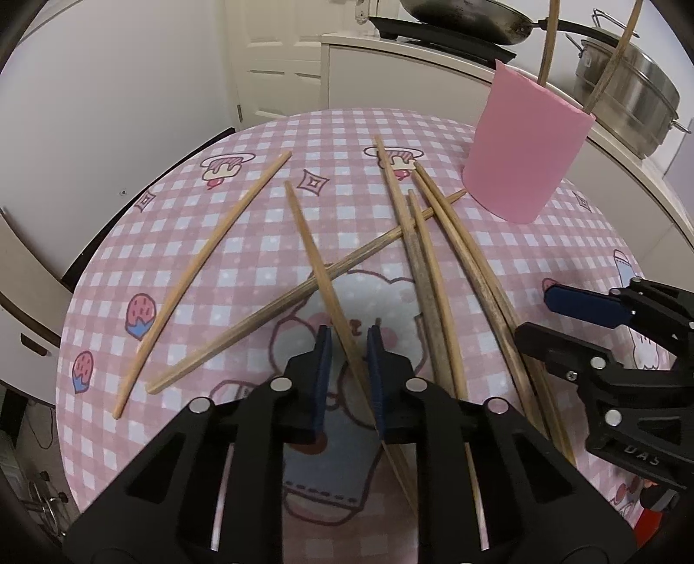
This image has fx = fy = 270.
Input: What's the range from the camera to the pink cup at pixel (x=523, y=152) in meters?
Output: roughly 0.141 m
Input: Of the surface at (x=307, y=129) and the lone chopstick at pixel (x=196, y=267), which sits deeper in the scene?
Output: the surface at (x=307, y=129)
Input: Work out whether the surface at (x=370, y=152) or the surface at (x=231, y=271) is the more distant one.
Output: the surface at (x=370, y=152)
Input: What's the 3D distance the surface at (x=307, y=129) to the lone chopstick at pixel (x=196, y=267) in meters?
Output: roughly 0.180 m
